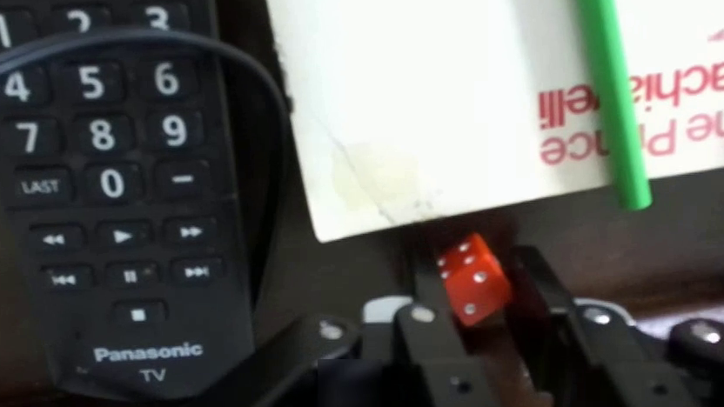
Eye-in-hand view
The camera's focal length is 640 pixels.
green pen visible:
Yes.
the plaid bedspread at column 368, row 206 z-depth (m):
Not in frame.
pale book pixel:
column 418, row 75
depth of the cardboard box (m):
Not visible.
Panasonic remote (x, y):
column 114, row 162
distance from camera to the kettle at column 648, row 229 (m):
Not in this picture.
